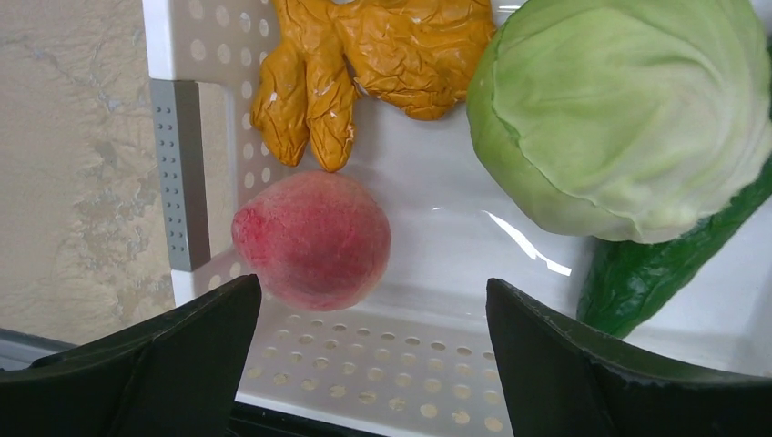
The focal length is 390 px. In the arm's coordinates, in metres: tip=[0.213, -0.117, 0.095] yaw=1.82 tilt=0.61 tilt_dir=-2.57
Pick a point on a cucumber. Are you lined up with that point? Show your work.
Cucumber: pixel (639, 272)
Where the gripper would land, going straight down: (409, 224)
Gap right in the picture ≈ 0.111 m
Gap up in the picture ≈ -0.006 m
Picture right, in the arm's axes = (cos(yaw), sin(yaw)) = (cos(1.82), sin(1.82)) = (-0.247, 0.969)
Picture up, in the arm's axes = (-sin(yaw), cos(yaw)) = (-0.969, -0.247)
Move = gap right · picture right + gap up · picture up = 0.111 · (-0.247, 0.969) + (-0.006) · (-0.969, -0.247) = (-0.022, 0.109) m
Target = tip + move = (0.213, -0.117) + (-0.022, 0.109) = (0.191, -0.008) m
Length of the move = √((-0.022)² + 0.109²) = 0.111 m
Lined up (within 0.02 m)? 0.111 ≥ 0.02, so no
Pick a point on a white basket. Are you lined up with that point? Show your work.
White basket: pixel (379, 368)
Where the gripper would land, going straight down: (409, 224)
Gap right in the picture ≈ -0.008 m
Gap up in the picture ≈ -0.067 m
Picture right, in the arm's axes = (cos(yaw), sin(yaw)) = (cos(1.82), sin(1.82)) = (-0.247, 0.969)
Picture up, in the arm's axes = (-sin(yaw), cos(yaw)) = (-0.969, -0.247)
Move = gap right · picture right + gap up · picture up = -0.008 · (-0.247, 0.969) + (-0.067) · (-0.969, -0.247) = (0.067, 0.009) m
Target = tip + move = (0.213, -0.117) + (0.067, 0.009) = (0.280, -0.108) m
Length of the move = √(0.067² + 0.009²) = 0.068 m
Lined up (within 0.02 m)? 0.068 ≥ 0.02, so no
